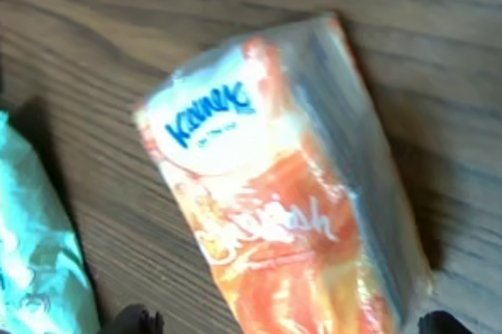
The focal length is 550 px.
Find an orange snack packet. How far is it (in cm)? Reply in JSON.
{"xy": [260, 128], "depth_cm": 11.7}
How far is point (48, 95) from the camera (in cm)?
20.6
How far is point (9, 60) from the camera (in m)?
0.210
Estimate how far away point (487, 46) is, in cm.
11.6
